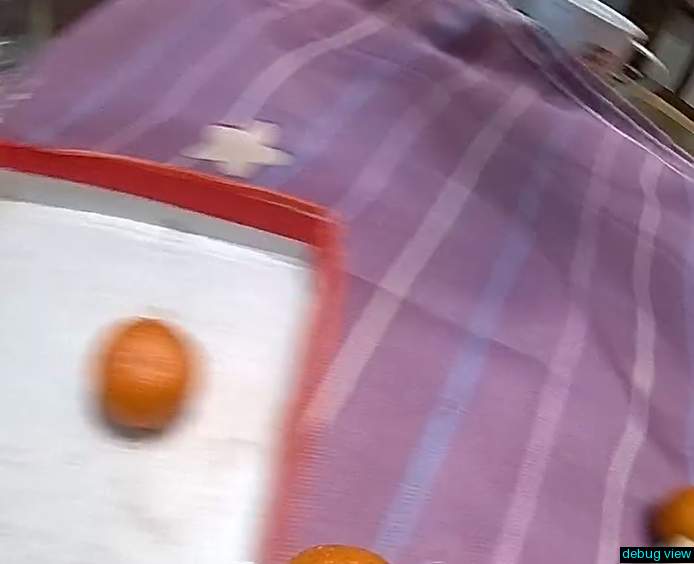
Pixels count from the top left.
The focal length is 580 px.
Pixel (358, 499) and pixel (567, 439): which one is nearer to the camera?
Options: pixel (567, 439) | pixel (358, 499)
pixel (358, 499)
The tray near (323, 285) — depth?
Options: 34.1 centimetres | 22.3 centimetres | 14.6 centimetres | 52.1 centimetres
22.3 centimetres
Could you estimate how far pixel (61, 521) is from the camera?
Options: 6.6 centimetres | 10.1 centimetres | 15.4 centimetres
15.4 centimetres
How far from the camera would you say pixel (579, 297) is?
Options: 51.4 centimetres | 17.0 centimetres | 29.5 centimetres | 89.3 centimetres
29.5 centimetres
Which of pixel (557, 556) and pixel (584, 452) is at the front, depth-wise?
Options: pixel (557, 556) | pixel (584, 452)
pixel (557, 556)
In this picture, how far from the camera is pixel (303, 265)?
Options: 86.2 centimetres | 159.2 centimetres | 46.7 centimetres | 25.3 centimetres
25.3 centimetres
